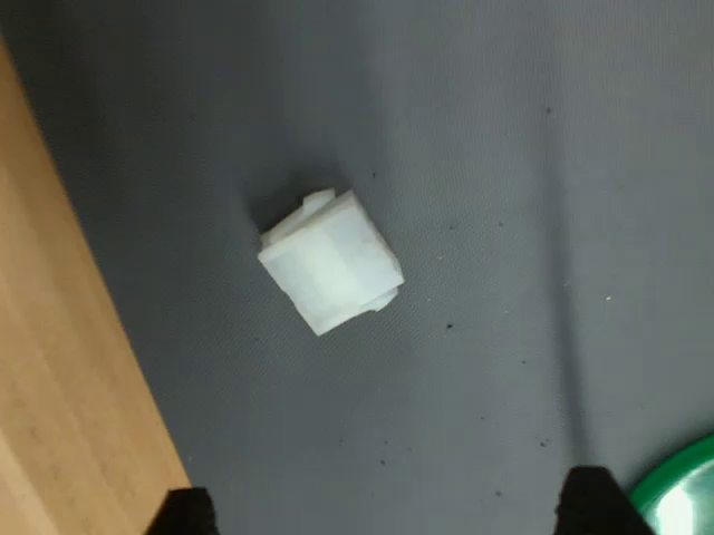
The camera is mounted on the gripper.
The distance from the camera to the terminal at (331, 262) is 15.3 centimetres.
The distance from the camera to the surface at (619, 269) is 16.9 centimetres.
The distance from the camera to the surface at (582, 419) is 18.9 centimetres.
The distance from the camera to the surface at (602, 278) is 17.0 centimetres.
